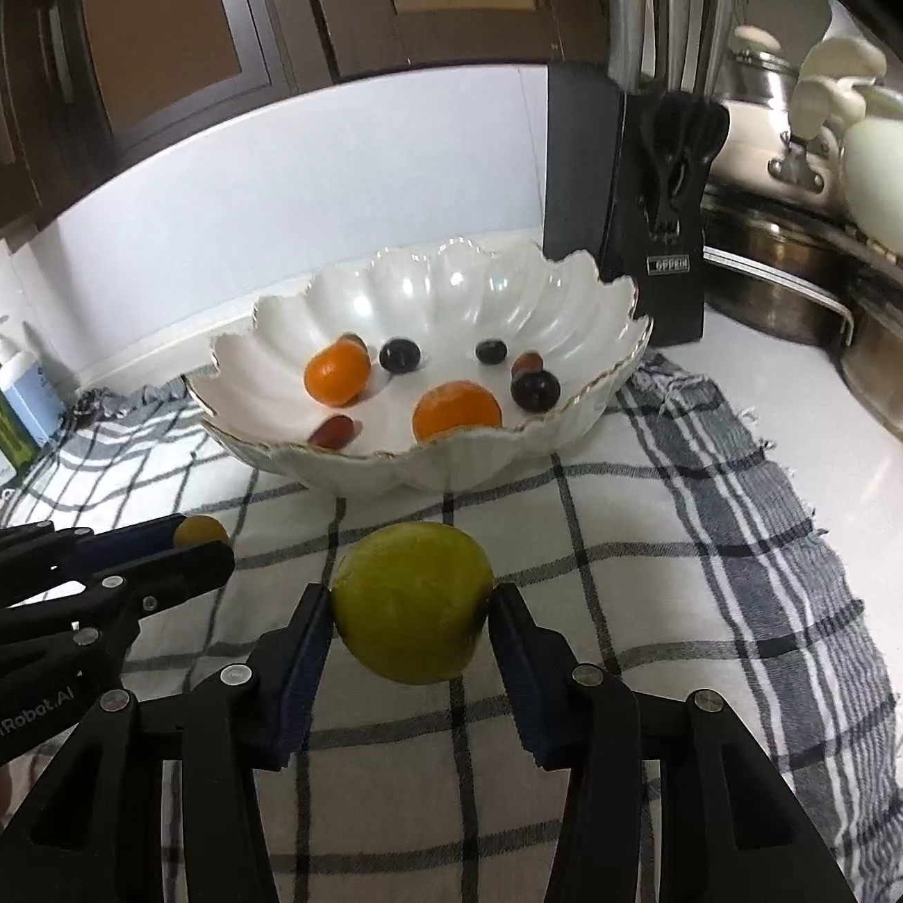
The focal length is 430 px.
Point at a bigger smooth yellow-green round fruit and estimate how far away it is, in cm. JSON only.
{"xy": [410, 590], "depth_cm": 10.5}
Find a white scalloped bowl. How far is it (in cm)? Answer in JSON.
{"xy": [460, 296], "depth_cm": 33.8}
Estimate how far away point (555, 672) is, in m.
0.078
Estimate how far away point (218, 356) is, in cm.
27.0
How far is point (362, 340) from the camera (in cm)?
31.9
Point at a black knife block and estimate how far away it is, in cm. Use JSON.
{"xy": [595, 211], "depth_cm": 24.1}
